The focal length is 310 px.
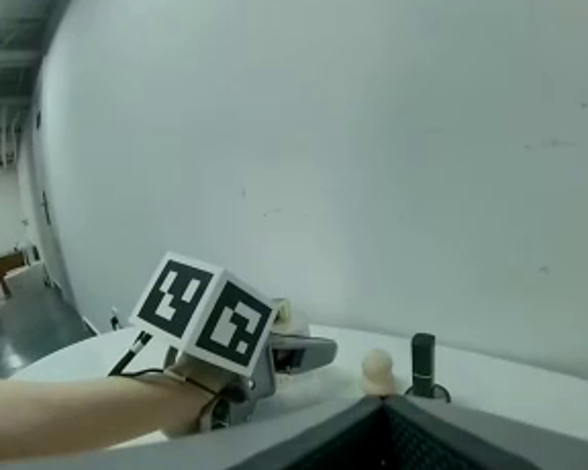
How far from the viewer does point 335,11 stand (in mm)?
377

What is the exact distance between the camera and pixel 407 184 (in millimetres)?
365

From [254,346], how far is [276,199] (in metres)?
0.327

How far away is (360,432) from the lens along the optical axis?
0.088 m

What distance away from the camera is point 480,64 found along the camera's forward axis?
268 millimetres

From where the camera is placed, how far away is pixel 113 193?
116.0cm

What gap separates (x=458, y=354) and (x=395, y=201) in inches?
8.83

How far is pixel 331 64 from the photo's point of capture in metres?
0.401

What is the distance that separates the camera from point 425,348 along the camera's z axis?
0.258m

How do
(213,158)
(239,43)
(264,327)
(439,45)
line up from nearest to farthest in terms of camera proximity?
(264,327) → (439,45) → (239,43) → (213,158)

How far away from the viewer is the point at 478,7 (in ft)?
0.826

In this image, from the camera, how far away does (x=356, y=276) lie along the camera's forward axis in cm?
45.5

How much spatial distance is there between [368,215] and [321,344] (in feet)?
0.631

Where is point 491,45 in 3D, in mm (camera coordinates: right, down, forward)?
(199, -210, 255)

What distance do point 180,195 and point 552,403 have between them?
818 mm

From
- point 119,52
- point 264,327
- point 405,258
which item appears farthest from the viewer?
point 119,52

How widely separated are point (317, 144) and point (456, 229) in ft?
0.773

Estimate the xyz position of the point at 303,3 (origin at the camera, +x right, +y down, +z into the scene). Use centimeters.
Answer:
(-0.4, -34.9, 41.1)

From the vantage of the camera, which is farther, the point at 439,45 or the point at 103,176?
the point at 103,176

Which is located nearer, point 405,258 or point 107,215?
point 405,258

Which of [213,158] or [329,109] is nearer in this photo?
[329,109]

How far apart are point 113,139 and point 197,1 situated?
0.655m

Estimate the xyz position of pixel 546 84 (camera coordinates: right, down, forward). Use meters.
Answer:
(0.246, -0.160, 0.225)
